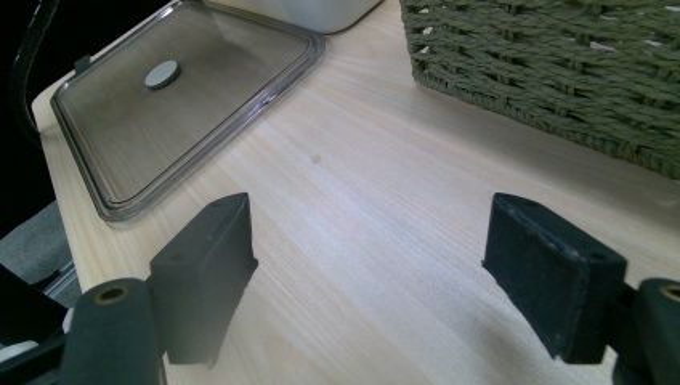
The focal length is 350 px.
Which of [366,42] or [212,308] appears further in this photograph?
[366,42]

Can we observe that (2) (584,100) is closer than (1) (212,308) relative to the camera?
No

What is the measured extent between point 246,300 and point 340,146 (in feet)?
0.321

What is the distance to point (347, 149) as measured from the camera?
0.200 meters

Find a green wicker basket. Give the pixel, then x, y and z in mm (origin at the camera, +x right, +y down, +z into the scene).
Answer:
[544,64], at (84, -52, 141)

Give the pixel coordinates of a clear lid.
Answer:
[185,103]

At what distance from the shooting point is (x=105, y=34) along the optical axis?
106.9 cm

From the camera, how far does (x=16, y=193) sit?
1.195 meters

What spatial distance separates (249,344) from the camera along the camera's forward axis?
153 millimetres

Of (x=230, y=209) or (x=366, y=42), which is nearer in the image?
(x=230, y=209)

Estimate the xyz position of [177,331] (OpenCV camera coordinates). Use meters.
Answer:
(-0.033, 0.028, 0.070)

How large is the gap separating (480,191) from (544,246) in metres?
0.089

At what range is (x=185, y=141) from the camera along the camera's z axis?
0.845 feet

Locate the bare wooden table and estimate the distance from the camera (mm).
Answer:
[377, 185], 179 mm

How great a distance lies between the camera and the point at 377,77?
0.751 ft

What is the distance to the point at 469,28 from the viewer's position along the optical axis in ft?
0.514

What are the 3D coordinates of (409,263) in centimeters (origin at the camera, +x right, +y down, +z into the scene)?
(3.0, 3.1, 14.9)

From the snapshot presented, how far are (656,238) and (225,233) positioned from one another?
0.484ft

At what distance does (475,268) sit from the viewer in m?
0.139

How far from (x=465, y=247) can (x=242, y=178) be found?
13.6 centimetres
